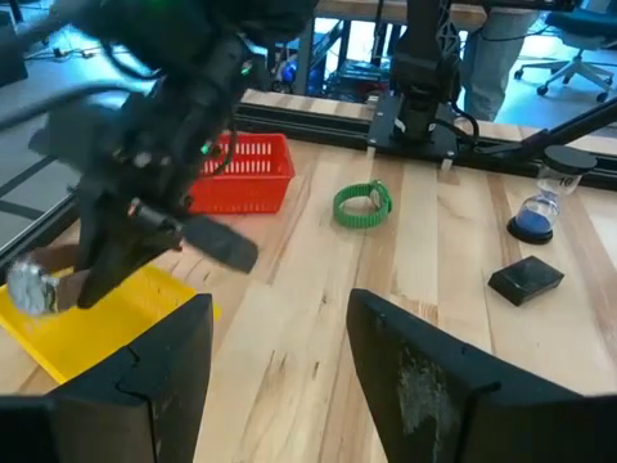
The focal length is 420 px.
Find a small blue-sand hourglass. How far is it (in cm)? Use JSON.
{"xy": [568, 162], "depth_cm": 41.4}
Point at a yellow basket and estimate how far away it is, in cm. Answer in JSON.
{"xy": [71, 340], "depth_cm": 35.3}
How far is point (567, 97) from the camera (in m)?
2.983
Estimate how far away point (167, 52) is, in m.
0.238
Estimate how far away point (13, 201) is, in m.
2.060
